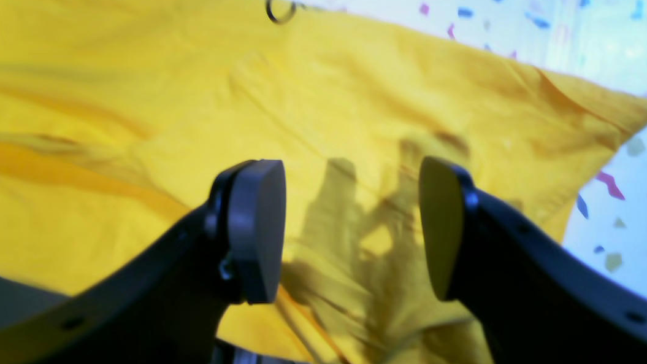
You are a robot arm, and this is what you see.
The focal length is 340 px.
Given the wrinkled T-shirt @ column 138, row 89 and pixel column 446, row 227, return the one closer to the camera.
The nearer one is pixel column 446, row 227.
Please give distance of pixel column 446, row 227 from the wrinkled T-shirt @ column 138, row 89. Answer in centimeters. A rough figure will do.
About 22 cm apart.
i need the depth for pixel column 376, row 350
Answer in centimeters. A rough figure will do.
I'd say 20 cm.
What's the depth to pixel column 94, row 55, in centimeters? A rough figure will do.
I'd estimate 24 cm.
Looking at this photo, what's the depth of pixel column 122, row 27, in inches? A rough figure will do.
Close to 9 in.
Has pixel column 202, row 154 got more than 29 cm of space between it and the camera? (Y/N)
N
